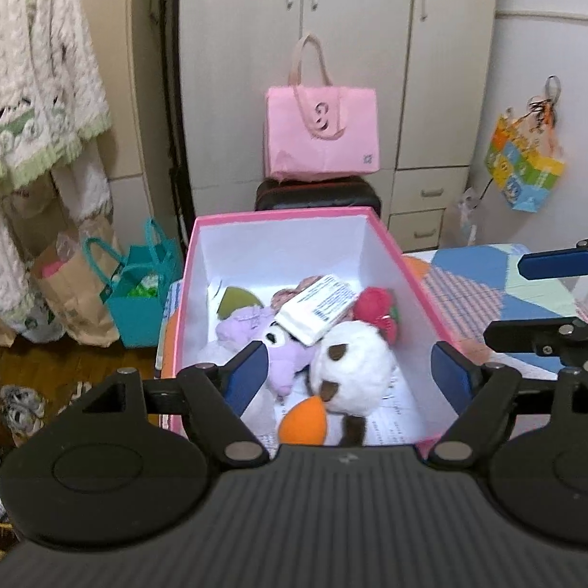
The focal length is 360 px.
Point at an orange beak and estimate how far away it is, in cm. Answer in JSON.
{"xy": [303, 423], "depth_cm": 26.5}
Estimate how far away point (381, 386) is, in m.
0.294
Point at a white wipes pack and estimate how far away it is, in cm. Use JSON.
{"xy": [318, 308], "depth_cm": 32.1}
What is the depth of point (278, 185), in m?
1.017
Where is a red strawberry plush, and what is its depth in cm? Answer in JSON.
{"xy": [375, 308], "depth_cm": 35.0}
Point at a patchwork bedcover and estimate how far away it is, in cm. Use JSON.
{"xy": [485, 284], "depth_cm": 50.1}
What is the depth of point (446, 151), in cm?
127.1
